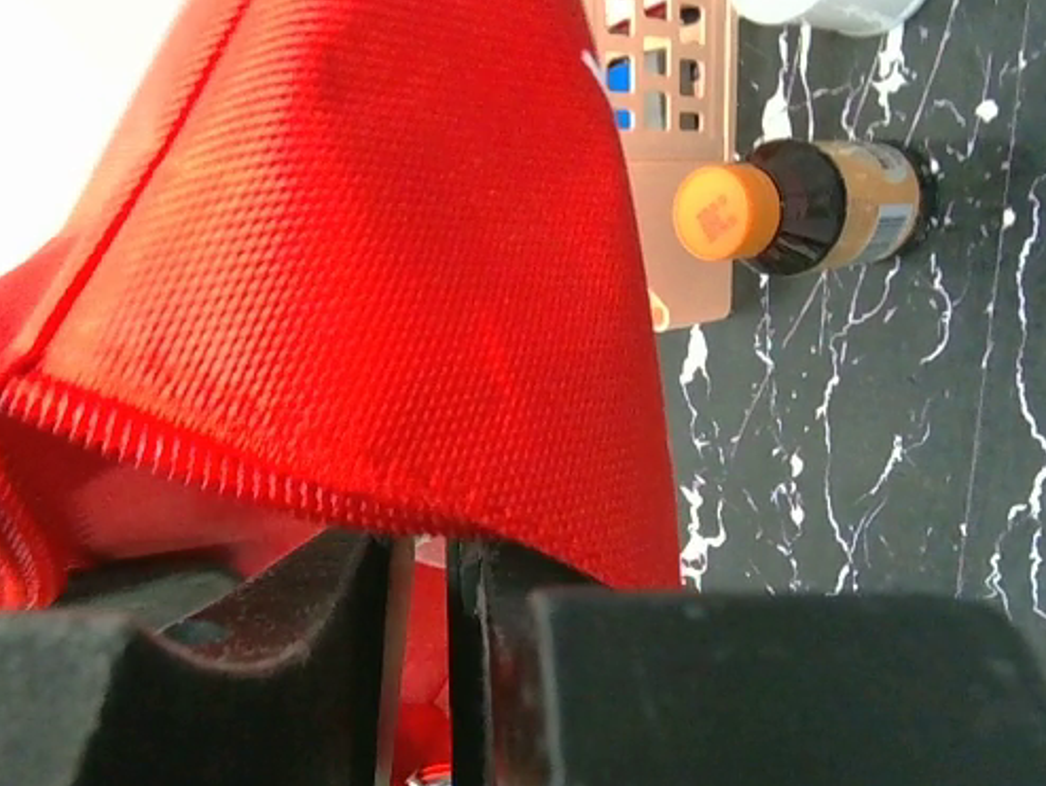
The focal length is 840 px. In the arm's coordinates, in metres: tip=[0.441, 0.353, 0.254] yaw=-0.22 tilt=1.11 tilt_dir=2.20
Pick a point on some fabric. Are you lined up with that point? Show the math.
Fabric: at (161, 399)
Going straight down, the gripper lands at: (1016, 339)
Offset right in the image ≈ 0.031 m (measured in the arm's xy plane; from this camera angle, the point appears left of the landing spot)
Offset up in the image ≈ 0.030 m (measured in the arm's xy plane; from this camera angle, the point appears below the landing spot)
Image right, in the arm's axes = (cos(yaw), sin(yaw)) = (cos(-0.22), sin(-0.22)) = (0.976, -0.218)
Image up, in the arm's axes = (-sin(yaw), cos(yaw)) = (0.218, 0.976)
Move = offset right · image right + offset up · image up = 0.031 · (0.976, -0.218) + 0.030 · (0.218, 0.976) = (0.037, 0.023) m
New position = tip + move = (0.441, 0.353) + (0.037, 0.023) = (0.478, 0.376) m
Length of the move = √(0.037² + 0.023²) = 0.044 m
Lined up (within 0.02 m)? 0.044 ≥ 0.02, so no
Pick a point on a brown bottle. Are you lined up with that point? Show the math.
Brown bottle: at (797, 208)
Going straight down, the gripper lands at: (1016, 339)
Offset right in the image ≈ -0.035 m
Offset up in the image ≈ 0.043 m
Image right, in the arm's axes = (cos(yaw), sin(yaw)) = (cos(-0.22), sin(-0.22)) = (0.976, -0.218)
Image up, in the arm's axes = (-sin(yaw), cos(yaw)) = (0.218, 0.976)
Move = offset right · image right + offset up · image up = -0.035 · (0.976, -0.218) + 0.043 · (0.218, 0.976) = (-0.025, 0.050) m
New position = tip + move = (0.441, 0.353) + (-0.025, 0.050) = (0.416, 0.403) m
Length of the move = √((-0.025)² + 0.050²) = 0.056 m
Lined up (within 0.02 m)? 0.056 ≥ 0.02, so no
